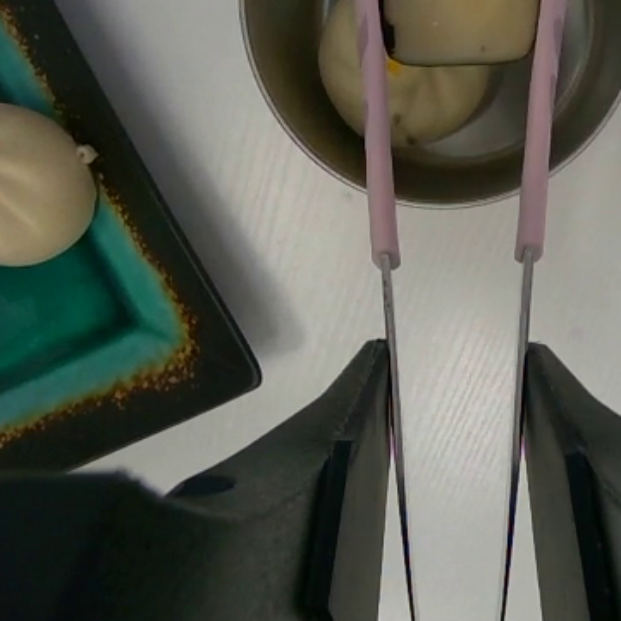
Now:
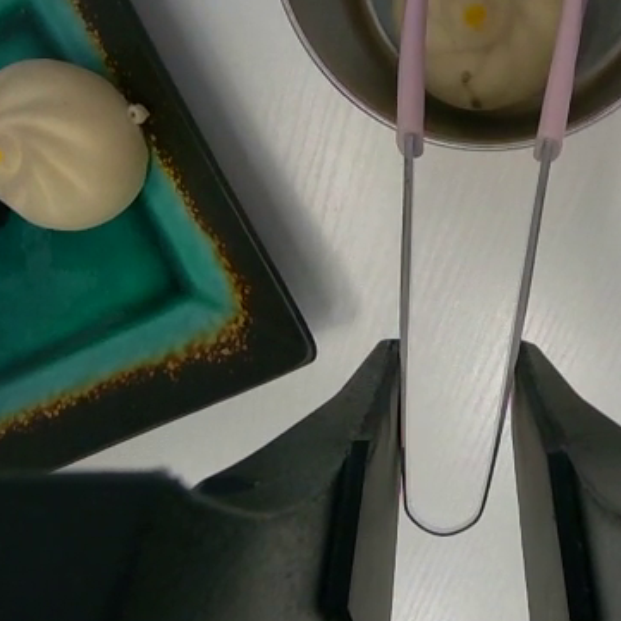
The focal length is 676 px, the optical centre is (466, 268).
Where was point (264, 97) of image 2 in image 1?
[209, 137]
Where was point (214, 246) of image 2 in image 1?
[161, 279]
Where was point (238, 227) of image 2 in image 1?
[184, 261]
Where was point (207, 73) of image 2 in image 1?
[153, 114]
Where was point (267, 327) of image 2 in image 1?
[214, 355]
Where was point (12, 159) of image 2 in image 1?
out of view
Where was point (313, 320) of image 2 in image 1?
[259, 348]
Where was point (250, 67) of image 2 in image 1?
[195, 110]
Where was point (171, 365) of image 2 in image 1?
[118, 394]
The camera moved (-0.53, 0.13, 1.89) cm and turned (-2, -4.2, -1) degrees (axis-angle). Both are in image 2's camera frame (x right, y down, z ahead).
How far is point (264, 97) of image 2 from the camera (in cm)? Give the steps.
Same point in image 1: (209, 137)
Lens distortion: small
Without the rotation = (209, 137) rotated by (2, 4.2, 1) degrees = (265, 112)
Parallax in y = 112 - 97 = 15 px
Pixels from centre = 112 - 268 = -156 px
Depth = (focal length * move down - pixels from centre * move ahead) / parallax = (676 * 0.13 - (-156) * 1.89) / 15 = (87.88 - (-294.84)) / 15 = 382.72 / 15 = 25.5 cm
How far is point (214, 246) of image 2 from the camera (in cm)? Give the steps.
Same point in image 1: (161, 279)
Lens distortion: small
Without the rotation = (161, 279) rotated by (2, 4.2, 1) degrees = (219, 251)
Parallax in x = 219 - 214 = 5 px, too small to triangulate
Depth ~ 25.0 cm
